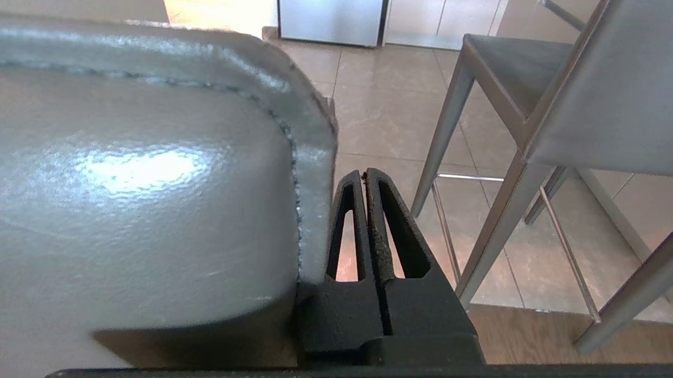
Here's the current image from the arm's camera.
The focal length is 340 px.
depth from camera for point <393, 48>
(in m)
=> 2.244
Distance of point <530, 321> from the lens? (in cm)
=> 89.3
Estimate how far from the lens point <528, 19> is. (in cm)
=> 181.5
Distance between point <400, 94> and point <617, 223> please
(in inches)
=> 42.4
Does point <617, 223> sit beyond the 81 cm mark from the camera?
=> Yes.
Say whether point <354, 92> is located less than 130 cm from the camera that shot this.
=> No.
